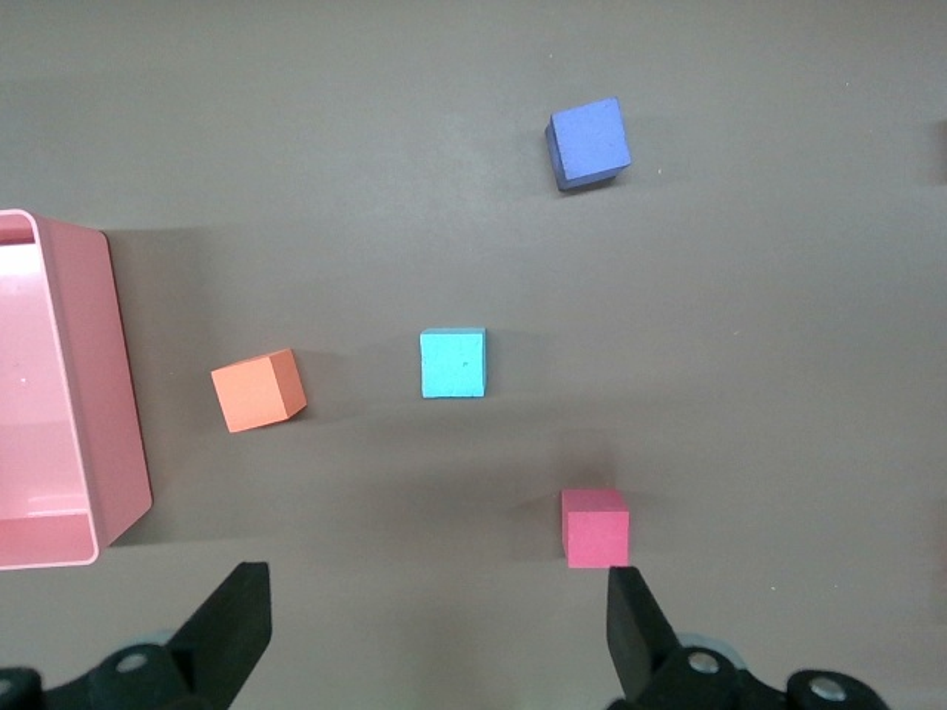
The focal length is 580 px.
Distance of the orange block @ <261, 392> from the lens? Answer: ~21.2 in
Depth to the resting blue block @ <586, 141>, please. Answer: ~19.8 in
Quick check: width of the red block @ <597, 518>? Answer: ~2.5 in
